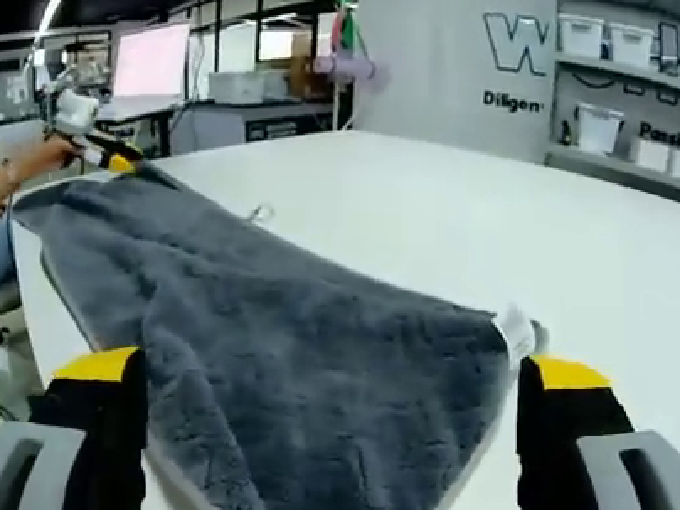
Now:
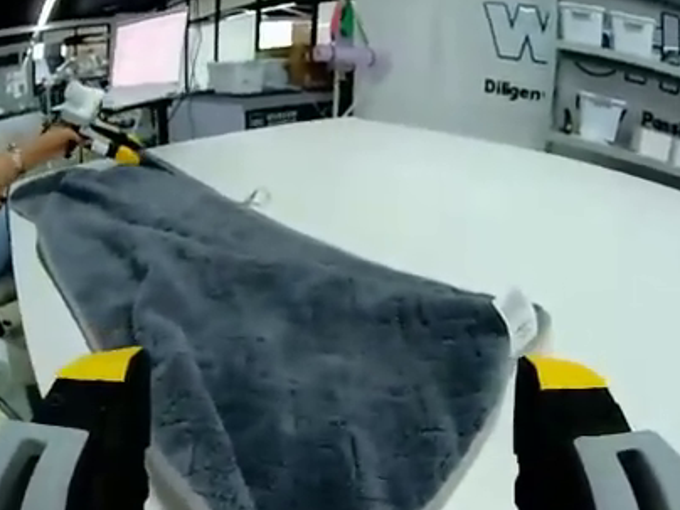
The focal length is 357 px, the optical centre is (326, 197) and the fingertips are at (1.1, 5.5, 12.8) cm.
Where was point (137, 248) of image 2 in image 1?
[143, 264]
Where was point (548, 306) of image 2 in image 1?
[546, 323]
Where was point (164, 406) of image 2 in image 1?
[178, 421]
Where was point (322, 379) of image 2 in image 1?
[329, 395]
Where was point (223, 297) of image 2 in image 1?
[230, 313]
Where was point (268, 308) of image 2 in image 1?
[275, 325]
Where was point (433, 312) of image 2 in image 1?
[435, 329]
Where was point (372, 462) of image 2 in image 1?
[378, 472]
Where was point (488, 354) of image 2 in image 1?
[488, 370]
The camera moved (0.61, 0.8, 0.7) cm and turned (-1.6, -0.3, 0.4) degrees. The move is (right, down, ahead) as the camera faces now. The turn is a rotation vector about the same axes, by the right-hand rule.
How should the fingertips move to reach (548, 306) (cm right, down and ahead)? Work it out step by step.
Match in image 1: (546, 323)
Lens distortion: too large to triangulate
Estimated depth ~ 26.6 cm
Right of the camera ~ 20.0 cm
Down from the camera ~ 9.9 cm
Offset = (right, down, depth) - fingertips = (20.0, 9.9, 26.6) - (1.1, 5.5, 12.8) = (18.9, 4.4, 13.8) cm
If I closed now, would that point be between the fingertips? no
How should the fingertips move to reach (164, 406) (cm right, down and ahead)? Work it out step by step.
Match in image 1: (178, 421)
Lens distortion: too large to triangulate
Estimated depth ~ 14.6 cm
Right of the camera ~ -8.3 cm
Down from the camera ~ 10.7 cm
Offset = (right, down, depth) - fingertips = (-8.3, 10.7, 14.6) - (1.1, 5.5, 12.8) = (-9.4, 5.2, 1.8) cm
If I closed now, would that point be between the fingertips? no
